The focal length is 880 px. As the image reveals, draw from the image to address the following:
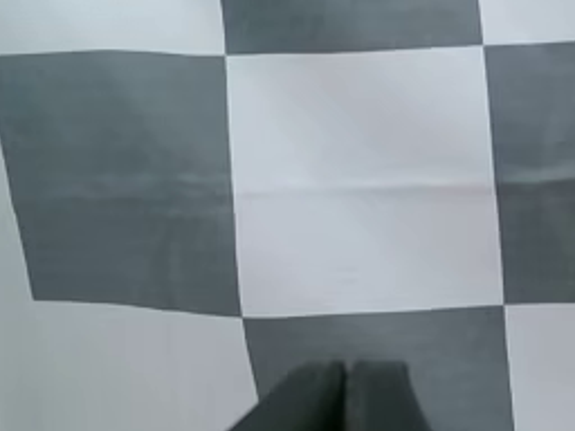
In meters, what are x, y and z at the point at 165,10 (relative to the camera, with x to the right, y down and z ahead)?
(-0.072, -0.124, 0.540)

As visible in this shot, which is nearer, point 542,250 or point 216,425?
point 542,250

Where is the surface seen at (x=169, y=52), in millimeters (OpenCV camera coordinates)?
(-69, -99, 544)

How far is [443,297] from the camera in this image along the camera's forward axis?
0.516m

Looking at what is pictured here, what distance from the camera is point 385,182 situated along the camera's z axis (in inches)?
20.35

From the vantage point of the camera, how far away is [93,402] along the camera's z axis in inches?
23.64

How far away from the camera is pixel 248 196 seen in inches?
21.26

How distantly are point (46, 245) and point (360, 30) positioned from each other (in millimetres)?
243

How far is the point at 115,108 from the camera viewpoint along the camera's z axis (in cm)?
55.8

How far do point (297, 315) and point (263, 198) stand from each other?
0.073 m

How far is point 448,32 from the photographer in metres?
0.501

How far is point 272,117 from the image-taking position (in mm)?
531

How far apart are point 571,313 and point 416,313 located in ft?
0.302

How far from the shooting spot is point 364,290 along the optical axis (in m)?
0.526

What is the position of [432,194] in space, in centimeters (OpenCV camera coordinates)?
(8.6, -1.3, 51.1)

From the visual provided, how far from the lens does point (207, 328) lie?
559 mm

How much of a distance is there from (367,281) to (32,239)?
218 millimetres

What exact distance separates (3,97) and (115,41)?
0.081 m

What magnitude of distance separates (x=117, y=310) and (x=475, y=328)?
0.737 feet
